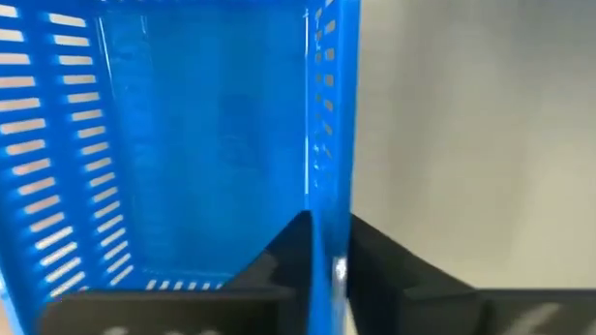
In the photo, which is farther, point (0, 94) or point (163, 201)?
point (163, 201)

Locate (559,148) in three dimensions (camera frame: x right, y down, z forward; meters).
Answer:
(0.118, -0.008, 0.140)

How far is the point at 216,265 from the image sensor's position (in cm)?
16.6

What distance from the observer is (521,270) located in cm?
16.1

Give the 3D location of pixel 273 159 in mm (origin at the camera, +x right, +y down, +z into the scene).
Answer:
(-11, -4, 143)

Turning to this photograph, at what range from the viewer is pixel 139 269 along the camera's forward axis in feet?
0.532

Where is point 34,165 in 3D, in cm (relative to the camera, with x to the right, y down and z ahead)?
(-9.3, -0.1, 10.8)

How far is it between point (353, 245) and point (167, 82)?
0.106 meters

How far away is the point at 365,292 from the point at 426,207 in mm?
92

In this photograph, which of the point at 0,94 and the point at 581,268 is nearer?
the point at 0,94

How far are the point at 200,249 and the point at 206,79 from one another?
85 mm

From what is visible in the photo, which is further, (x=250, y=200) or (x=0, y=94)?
(x=250, y=200)

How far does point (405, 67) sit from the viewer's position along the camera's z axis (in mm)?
133

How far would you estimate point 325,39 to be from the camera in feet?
0.306

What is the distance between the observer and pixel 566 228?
152 mm

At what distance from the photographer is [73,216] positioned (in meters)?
0.123

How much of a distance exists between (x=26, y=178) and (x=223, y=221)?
7.9cm

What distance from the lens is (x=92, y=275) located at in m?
0.133

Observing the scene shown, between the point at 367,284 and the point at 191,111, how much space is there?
10.6cm

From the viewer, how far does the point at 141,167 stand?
149 millimetres
